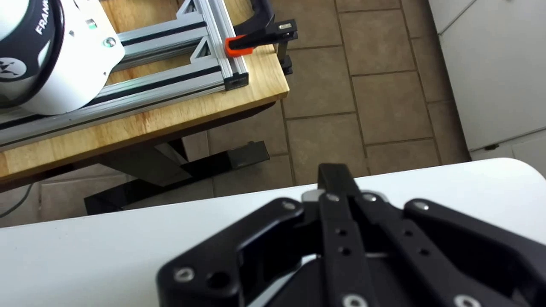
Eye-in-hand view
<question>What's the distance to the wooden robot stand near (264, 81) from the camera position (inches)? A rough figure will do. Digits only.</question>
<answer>20</answer>
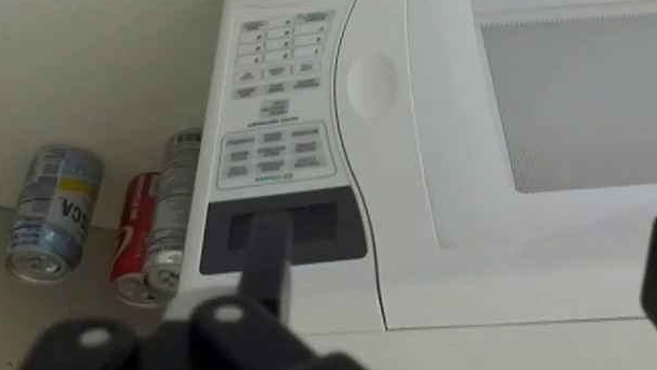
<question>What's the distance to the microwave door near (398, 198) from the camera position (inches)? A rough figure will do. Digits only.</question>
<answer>16</answer>
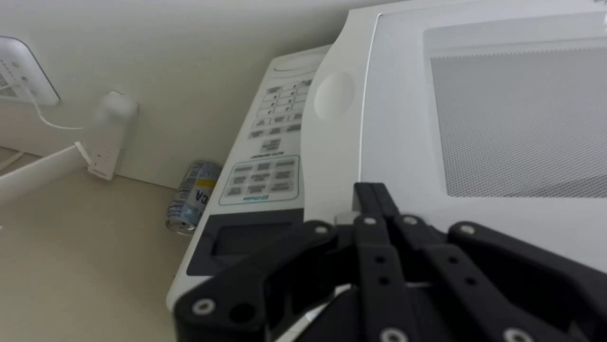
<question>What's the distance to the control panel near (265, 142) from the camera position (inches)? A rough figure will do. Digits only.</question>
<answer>12</answer>
